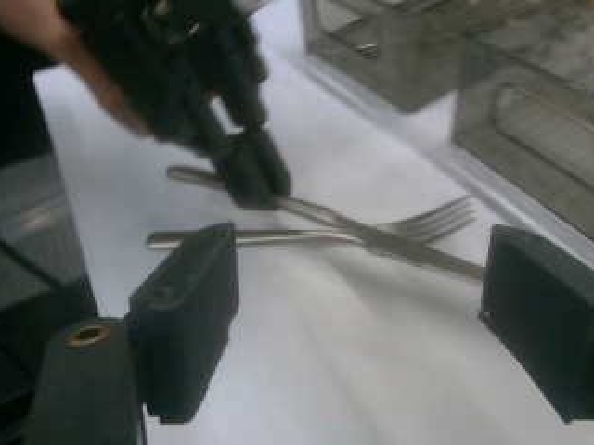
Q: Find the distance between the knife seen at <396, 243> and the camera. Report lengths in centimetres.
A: 22.5 cm.
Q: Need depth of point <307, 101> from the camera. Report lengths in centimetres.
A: 33.3 cm.
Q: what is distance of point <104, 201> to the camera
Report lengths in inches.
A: 11.3 in.
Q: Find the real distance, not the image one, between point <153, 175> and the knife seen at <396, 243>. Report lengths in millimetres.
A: 180 mm.
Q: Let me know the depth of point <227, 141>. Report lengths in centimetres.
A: 19.9 cm.
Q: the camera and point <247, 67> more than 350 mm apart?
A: No.
